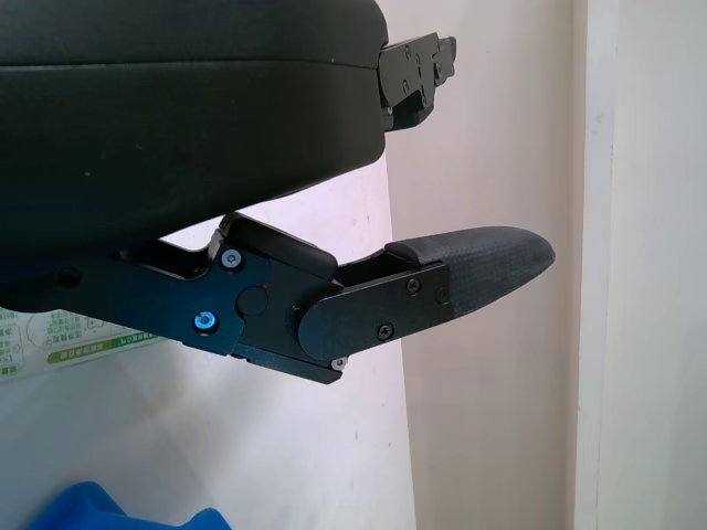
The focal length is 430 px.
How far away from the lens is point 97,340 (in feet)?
0.532

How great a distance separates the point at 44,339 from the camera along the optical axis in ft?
0.476

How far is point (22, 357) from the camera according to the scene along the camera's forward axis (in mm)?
139
